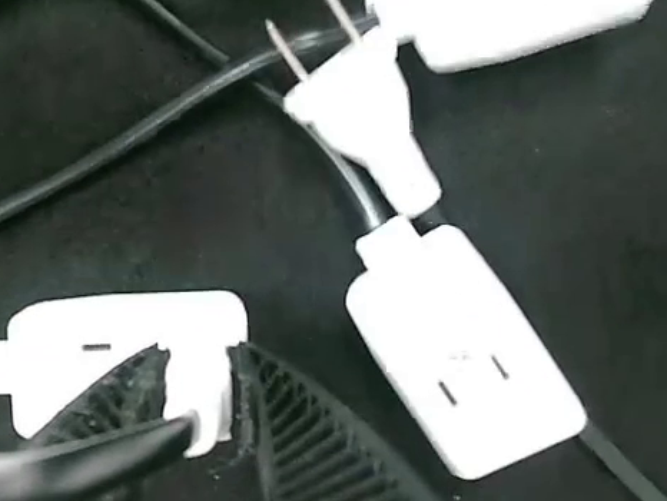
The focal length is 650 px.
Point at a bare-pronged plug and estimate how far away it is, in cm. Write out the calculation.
Location: (357, 102)
Endpoints: (326, 140), (395, 62)
Size in the image = √((395 − 326)² + (140 − 62)²) = 104 px
Real size ≈ 2.1 cm
Depth = focal length × real size ÷ size in the image = 650 × 2.1 ÷ 104 = 13.1 cm
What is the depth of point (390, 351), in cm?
13.7
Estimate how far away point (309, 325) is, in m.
0.154
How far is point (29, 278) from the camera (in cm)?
14.9
